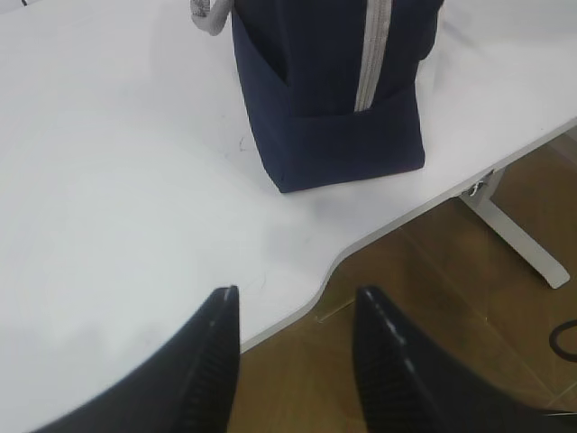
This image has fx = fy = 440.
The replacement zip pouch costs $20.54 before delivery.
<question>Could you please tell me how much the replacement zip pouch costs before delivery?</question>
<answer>It costs $20.54.</answer>
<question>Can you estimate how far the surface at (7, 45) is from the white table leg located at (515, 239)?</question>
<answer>Approx. 45.4 inches</answer>
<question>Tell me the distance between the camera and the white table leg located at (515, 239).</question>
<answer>Approx. 45.6 inches</answer>
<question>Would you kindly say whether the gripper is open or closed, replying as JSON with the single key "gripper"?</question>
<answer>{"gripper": "open"}</answer>
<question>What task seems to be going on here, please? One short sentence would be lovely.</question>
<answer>The gripper seems to be approaching a fabric bag-like item on a table, perhaps to handle it.</answer>
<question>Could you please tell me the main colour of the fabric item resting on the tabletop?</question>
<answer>The fabric item is mainly dark navy blue.</answer>
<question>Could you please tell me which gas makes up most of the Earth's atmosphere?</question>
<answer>Nitrogen makes up most of the Earth's atmosphere.</answer>
